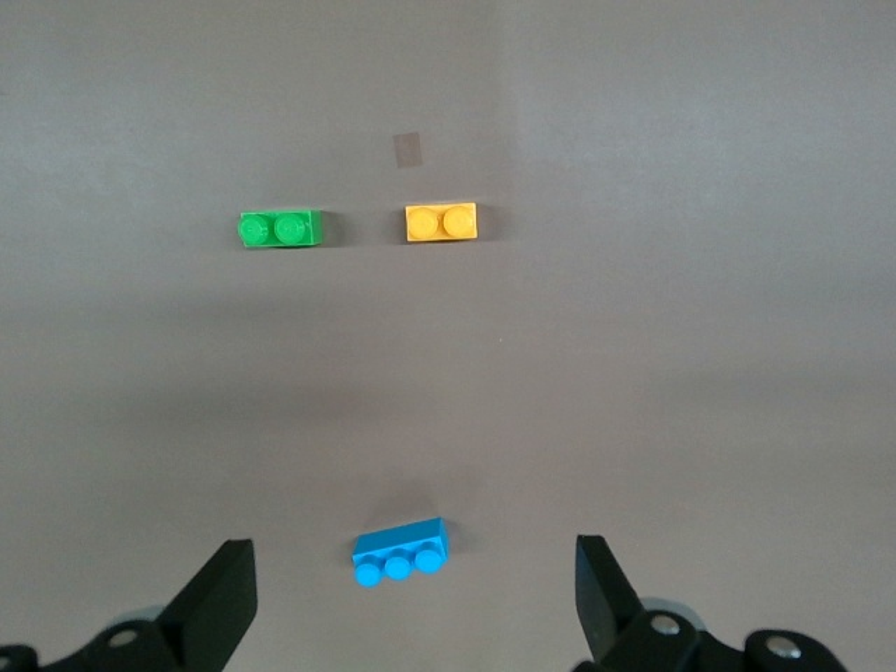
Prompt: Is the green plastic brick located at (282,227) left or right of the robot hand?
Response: Left.

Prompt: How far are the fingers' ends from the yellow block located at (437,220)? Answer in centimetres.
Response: 35.0 centimetres.

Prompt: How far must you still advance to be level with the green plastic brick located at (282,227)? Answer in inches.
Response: 12.7 inches.

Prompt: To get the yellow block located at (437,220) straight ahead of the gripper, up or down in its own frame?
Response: Up.

